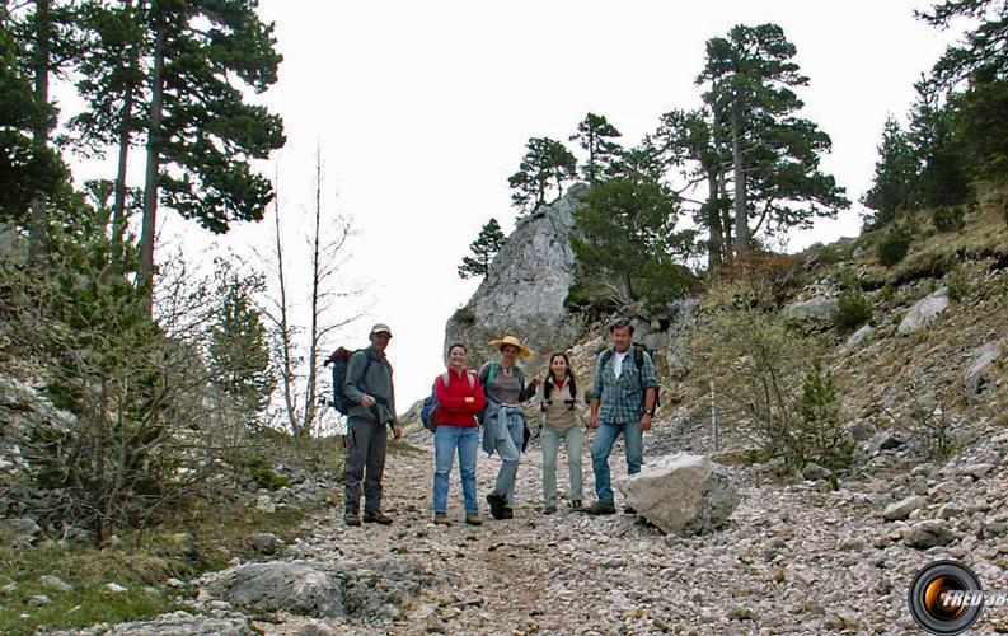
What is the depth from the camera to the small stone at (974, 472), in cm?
733.6
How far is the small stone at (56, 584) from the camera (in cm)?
513.7
